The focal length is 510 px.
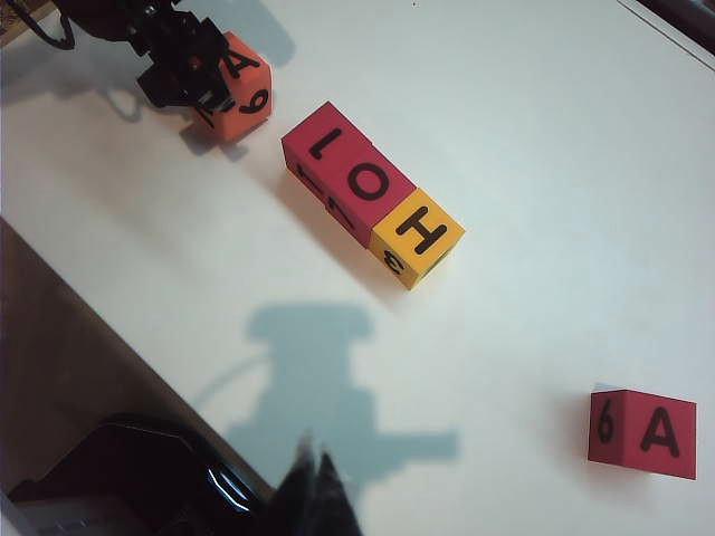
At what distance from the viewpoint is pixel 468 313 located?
1.348 feet

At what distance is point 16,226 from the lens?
410mm

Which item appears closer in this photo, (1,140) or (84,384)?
(1,140)

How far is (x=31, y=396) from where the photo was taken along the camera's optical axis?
3.568ft

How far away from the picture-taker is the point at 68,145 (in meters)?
0.43

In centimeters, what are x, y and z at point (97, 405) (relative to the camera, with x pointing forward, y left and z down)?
(108.6, 56.6, 29.7)

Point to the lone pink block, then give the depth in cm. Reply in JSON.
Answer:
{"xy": [645, 431], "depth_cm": 34.3}

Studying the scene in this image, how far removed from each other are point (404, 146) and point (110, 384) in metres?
0.94

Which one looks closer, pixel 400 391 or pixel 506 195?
pixel 400 391

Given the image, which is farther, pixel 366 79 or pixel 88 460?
pixel 88 460

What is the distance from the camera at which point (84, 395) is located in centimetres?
109.1

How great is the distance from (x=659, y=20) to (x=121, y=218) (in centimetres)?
53.9

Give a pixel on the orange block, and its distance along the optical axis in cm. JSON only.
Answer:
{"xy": [237, 84], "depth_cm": 38.4}

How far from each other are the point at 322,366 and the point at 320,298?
5.4cm

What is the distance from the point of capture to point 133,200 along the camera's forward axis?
422 mm

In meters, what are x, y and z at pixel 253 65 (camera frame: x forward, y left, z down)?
(0.389, 0.085, -0.154)

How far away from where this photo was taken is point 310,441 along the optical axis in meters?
0.38

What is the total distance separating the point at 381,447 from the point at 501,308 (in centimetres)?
14.5

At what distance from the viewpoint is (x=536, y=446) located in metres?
0.39
